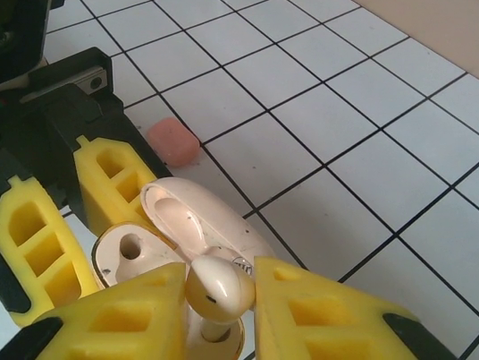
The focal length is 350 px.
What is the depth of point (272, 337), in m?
0.06
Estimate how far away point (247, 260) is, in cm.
9.6
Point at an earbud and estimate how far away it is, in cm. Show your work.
Position in the image: (220, 290)
Endpoints: (188, 271), (239, 318)
Size in the image = sqrt((239 - 188)^2 + (318 - 271)^2) = 69 px
True size: about 1.6 cm
Distance from the camera = focal length * true size / size in the image = 350 * 1.6 / 69 = 8.1 cm
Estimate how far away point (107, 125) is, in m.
0.13
